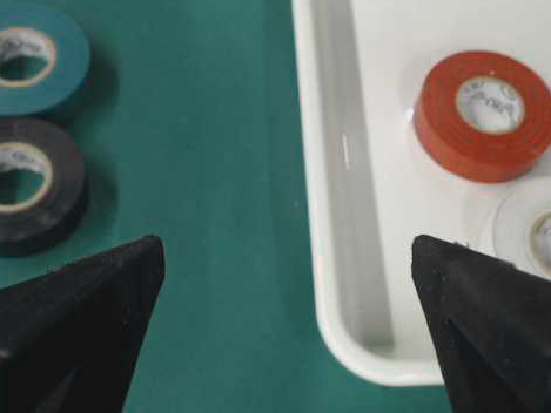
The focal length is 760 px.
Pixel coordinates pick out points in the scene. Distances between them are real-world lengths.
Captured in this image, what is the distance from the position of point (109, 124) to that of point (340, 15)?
0.145m

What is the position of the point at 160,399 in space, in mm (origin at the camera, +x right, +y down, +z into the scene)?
(-49, 82, 324)

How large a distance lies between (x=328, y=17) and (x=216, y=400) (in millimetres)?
224

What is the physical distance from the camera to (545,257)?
36.0cm

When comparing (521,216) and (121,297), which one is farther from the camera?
(521,216)

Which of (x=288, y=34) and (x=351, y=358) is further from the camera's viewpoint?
(x=288, y=34)

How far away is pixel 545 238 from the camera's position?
0.363 meters

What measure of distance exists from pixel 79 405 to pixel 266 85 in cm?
30.3

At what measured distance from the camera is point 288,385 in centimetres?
33.2

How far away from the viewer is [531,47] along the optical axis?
439mm

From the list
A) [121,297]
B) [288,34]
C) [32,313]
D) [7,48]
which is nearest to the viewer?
[32,313]

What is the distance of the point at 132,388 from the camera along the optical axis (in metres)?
0.325

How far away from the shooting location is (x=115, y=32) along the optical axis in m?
0.416

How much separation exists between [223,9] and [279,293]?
172 millimetres

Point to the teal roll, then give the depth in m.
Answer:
[19,58], 0.401 m

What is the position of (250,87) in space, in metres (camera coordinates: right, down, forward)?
(-0.013, -0.063, 0.407)

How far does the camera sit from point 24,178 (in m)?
0.370

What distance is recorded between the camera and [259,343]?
340 millimetres
